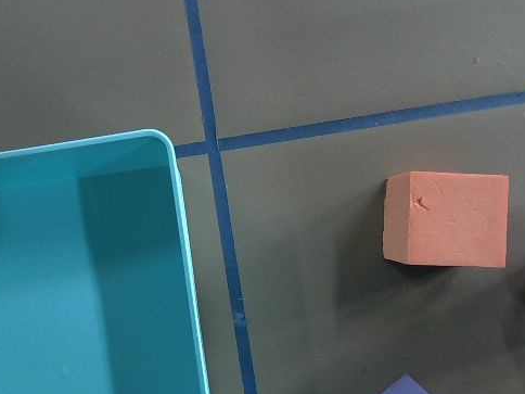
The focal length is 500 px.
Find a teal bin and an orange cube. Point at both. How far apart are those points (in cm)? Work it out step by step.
Teal bin: at (33, 346), depth ~ 39.7 cm
Orange cube: at (445, 218), depth ~ 32.6 cm
Gap in the image plane ~ 30.8 cm
Depth gap = 39.7 - 32.6 = 7.1 cm
Straight-line distance = sqrt(gap in the image plane**2 + depth gap**2) = sqrt(30.8**2 + 7.1**2) = 31.6 cm
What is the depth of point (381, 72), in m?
0.39
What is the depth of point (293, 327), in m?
0.39
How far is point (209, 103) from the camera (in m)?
0.39
